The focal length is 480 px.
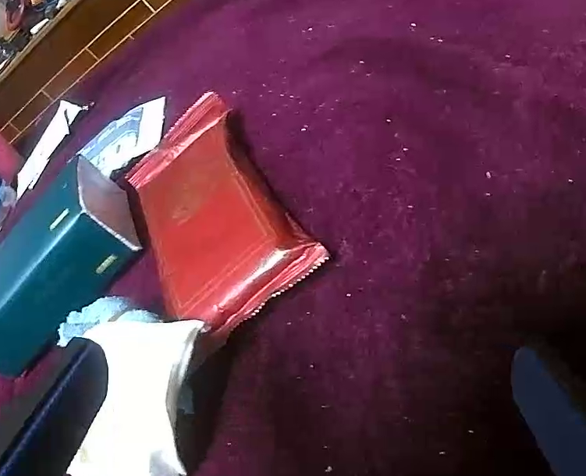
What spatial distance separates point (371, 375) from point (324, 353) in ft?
0.075

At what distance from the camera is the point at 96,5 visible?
1.005m

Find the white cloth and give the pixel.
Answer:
(137, 416)

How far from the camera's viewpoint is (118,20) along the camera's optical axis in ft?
3.430

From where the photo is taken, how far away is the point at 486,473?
4.72 inches

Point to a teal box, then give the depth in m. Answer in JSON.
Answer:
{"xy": [40, 276], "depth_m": 0.266}

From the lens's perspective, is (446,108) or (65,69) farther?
(65,69)

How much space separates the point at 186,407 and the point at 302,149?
5.66 inches

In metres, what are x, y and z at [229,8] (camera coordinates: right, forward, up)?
(-0.068, 0.455, 0.237)

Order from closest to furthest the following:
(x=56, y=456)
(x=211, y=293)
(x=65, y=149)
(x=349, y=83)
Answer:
(x=56, y=456)
(x=211, y=293)
(x=349, y=83)
(x=65, y=149)

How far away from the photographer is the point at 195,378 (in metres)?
0.207

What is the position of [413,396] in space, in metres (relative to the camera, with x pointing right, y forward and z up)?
(0.039, 0.147, -0.052)

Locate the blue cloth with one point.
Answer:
[99,314]

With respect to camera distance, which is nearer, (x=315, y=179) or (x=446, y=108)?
(x=446, y=108)

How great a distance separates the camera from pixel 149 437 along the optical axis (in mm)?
169

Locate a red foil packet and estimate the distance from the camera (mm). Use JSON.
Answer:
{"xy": [219, 222], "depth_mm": 228}

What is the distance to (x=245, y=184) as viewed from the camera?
23.3 cm

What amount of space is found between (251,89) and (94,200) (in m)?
0.132

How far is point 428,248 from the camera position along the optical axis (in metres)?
0.175

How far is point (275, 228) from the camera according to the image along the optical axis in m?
0.207

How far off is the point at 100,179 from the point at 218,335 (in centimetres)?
17.6
